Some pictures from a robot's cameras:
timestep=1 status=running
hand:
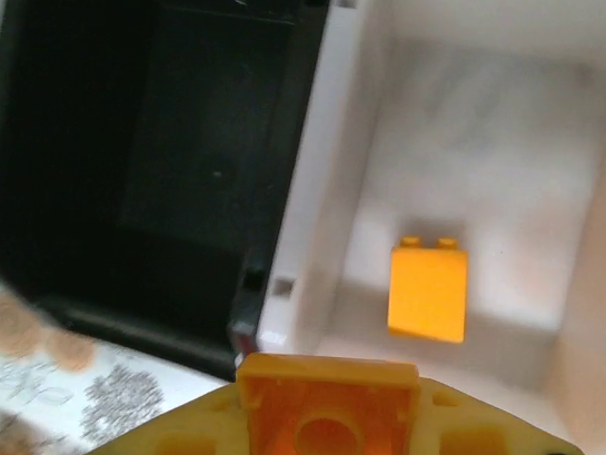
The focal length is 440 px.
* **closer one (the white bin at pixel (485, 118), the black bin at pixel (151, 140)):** the white bin
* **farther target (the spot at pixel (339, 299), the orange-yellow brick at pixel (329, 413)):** the spot at pixel (339, 299)
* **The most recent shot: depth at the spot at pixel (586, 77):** 181 mm
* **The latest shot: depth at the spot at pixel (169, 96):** 227 mm
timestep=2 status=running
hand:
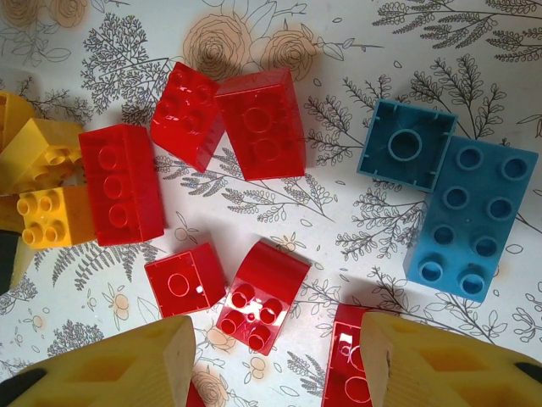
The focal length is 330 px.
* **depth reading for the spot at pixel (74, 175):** 214 mm
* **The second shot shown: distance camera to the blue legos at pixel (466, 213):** 132 mm
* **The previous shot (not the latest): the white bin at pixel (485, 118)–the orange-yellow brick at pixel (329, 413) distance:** 167 mm
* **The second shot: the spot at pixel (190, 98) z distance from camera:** 163 mm
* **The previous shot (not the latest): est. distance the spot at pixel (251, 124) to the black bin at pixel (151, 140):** 55 mm
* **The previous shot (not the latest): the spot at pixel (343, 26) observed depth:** 129 mm
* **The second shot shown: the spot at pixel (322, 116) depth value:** 164 mm
